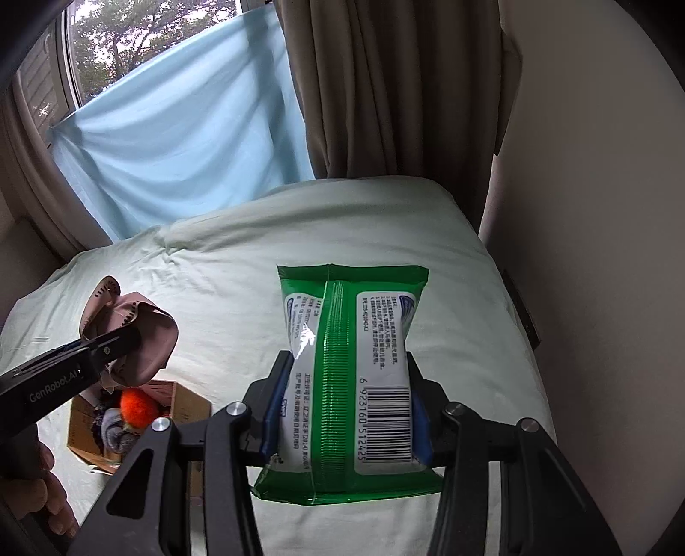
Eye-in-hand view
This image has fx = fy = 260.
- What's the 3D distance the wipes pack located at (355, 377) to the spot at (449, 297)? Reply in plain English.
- The distance of the wipes pack located at (355, 377) from the spot at (449, 297) is about 0.376 m.
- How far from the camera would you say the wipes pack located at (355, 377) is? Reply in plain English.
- The z-distance from the camera to the wipes pack located at (355, 377) is 0.090 m.
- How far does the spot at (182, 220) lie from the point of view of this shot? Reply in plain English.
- The distance from the camera to the spot at (182, 220) is 0.659 m.
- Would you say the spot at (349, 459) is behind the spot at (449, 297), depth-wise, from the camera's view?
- nope
